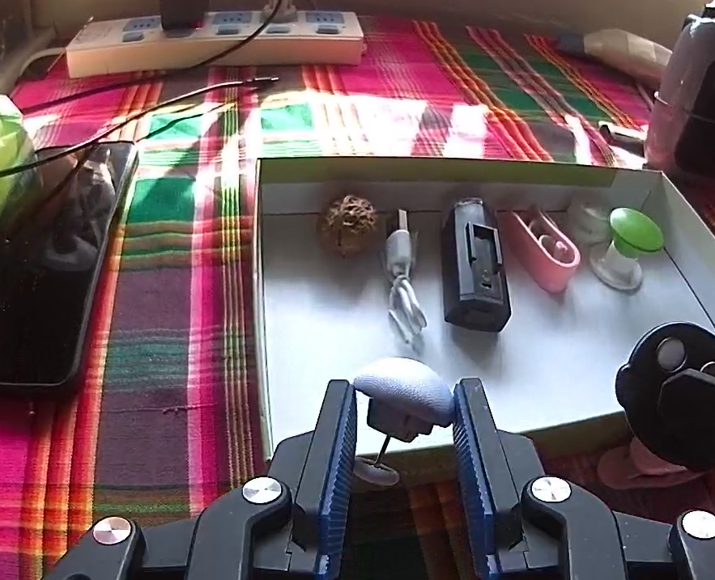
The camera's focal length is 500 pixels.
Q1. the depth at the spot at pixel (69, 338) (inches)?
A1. 7.1 in

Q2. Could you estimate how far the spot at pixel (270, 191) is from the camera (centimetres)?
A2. 23.9 cm

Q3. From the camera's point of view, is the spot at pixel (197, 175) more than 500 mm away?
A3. No

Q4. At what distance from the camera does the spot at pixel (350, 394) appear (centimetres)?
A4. 11.5 cm

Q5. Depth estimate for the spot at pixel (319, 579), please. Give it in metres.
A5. 0.069 m

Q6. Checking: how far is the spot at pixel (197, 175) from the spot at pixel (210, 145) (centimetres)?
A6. 3.2 cm

